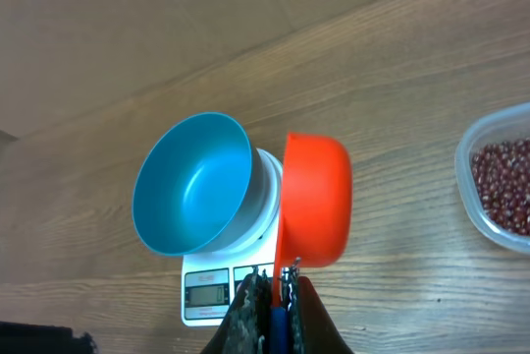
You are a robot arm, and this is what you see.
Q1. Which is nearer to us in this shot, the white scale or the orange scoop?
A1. the orange scoop

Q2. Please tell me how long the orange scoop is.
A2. 4.8 cm

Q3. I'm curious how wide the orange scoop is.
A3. 2.5 cm

